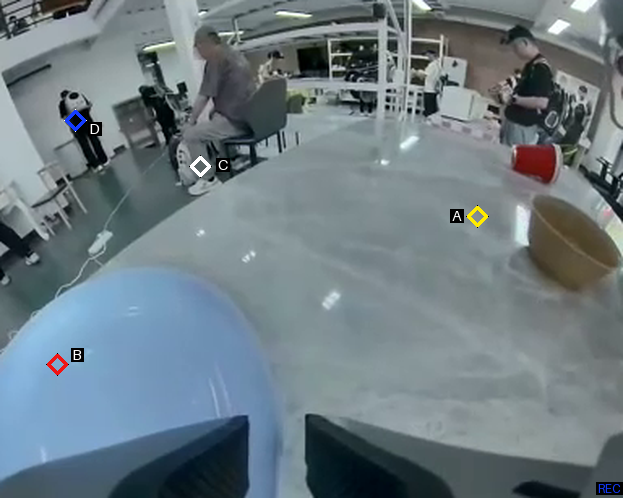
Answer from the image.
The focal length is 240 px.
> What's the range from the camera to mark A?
11.1 inches
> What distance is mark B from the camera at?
5.0 inches
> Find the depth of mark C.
75.5 inches
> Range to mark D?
111.8 inches
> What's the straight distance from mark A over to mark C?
82.2 inches
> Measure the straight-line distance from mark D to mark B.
200.2 inches
